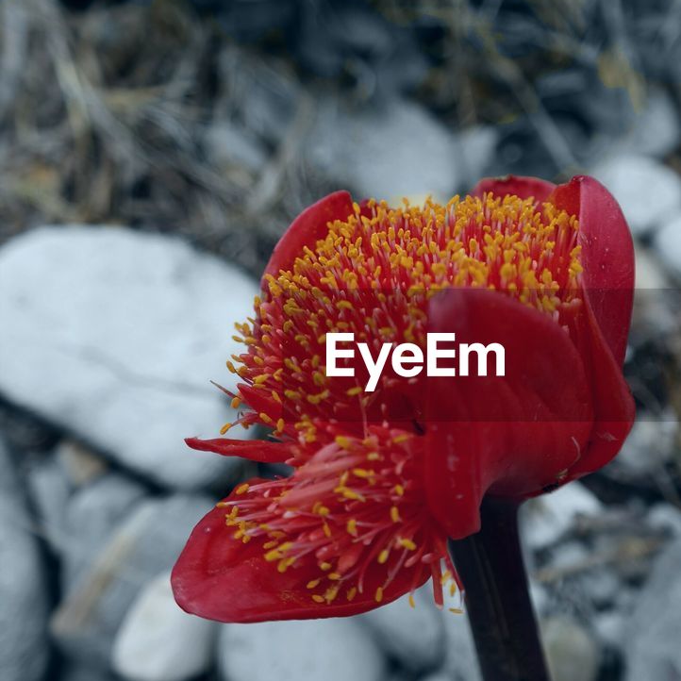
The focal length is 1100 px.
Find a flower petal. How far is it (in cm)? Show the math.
Position in the image: (253, 582)
Edges: (175, 565), (426, 579)
Apparent size = sqrt((426 - 175)^2 + (579 - 565)^2) = 251 px
Physical size: about 3.7 cm
Depth = focal length * physical size / apparent size = 1100 * 3.7 / 251 = 16.2 cm
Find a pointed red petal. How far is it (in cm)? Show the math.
Position in the image: (500, 406)
Edges: (472, 532), (520, 303)
Apparent size = sqrt((520 - 472)^2 + (532 - 303)^2) = 234 px
Physical size: about 3.1 cm
Depth = focal length * physical size / apparent size = 1100 * 3.1 / 234 = 14.6 cm
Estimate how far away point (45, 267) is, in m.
0.32
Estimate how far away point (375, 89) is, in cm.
35.7
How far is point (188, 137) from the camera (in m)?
0.35
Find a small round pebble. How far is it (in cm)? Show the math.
Position in the image: (302, 673)
Edges: (222, 668), (382, 678)
Apparent size = sqrt((382 - 222)^2 + (678 - 668)^2) = 160 px
Physical size: about 3.7 cm
Depth = focal length * physical size / apparent size = 1100 * 3.7 / 160 = 25.4 cm
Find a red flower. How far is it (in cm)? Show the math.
Position in the image: (416, 423)
Edges: (198, 612), (607, 195)
Apparent size = sqrt((607 - 198)^2 + (612 - 195)^2) = 584 px
Physical size: about 8.4 cm
Depth = focal length * physical size / apparent size = 1100 * 8.4 / 584 = 15.8 cm
